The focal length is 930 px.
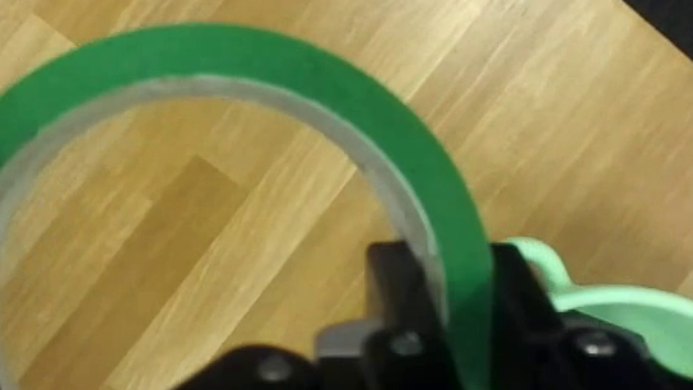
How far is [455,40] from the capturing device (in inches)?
14.88

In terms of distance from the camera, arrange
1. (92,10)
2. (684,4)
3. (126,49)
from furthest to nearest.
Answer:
(684,4), (92,10), (126,49)

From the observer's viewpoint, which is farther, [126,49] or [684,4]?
[684,4]

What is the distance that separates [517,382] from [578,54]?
0.874 feet

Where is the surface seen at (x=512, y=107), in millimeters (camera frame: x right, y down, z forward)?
(67, -35, 383)

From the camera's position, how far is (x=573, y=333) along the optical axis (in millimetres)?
133

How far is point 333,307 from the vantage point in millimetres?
376

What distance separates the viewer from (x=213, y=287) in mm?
367

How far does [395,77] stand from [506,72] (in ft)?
0.15

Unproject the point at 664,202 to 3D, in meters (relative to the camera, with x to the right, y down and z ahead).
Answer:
(0.131, 0.003, 0.397)

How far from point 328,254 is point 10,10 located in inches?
6.09

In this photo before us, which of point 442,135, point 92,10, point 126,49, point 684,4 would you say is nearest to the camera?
point 126,49

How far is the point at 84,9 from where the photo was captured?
0.35 meters

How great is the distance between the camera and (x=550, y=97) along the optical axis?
1.267 feet

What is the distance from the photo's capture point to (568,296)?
1.094 ft

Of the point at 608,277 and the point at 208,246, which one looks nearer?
the point at 208,246

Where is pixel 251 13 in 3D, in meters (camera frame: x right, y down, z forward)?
(-0.037, -0.071, 0.362)

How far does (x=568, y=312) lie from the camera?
0.34m

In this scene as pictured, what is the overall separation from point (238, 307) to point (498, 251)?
21.8cm

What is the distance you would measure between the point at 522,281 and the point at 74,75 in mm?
78

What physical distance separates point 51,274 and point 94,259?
0.02 metres

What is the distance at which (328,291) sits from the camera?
14.77 inches

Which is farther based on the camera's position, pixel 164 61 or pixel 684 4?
pixel 684 4
